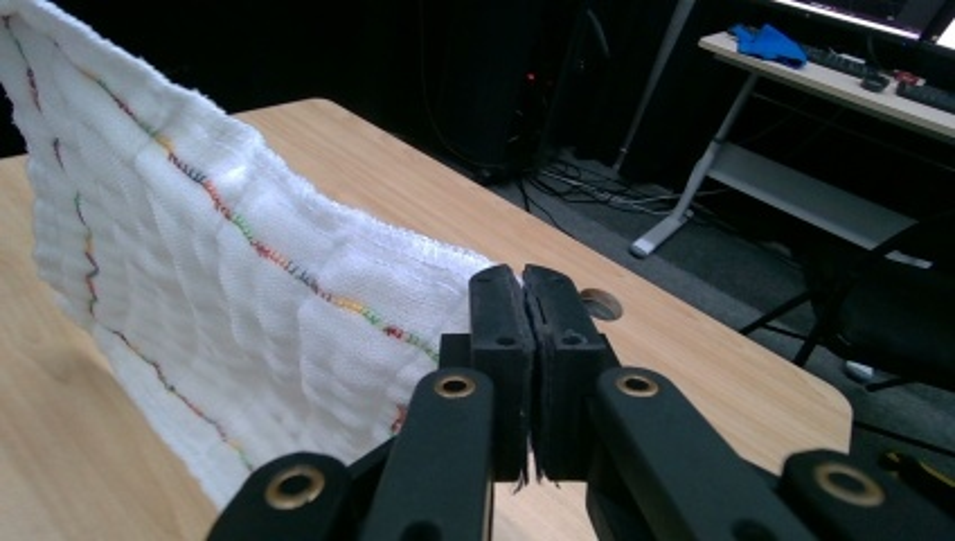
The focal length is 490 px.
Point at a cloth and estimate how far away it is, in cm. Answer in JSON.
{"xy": [764, 43], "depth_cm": 152.2}
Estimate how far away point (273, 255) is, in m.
0.133
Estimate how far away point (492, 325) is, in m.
0.083
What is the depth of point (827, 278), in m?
1.120
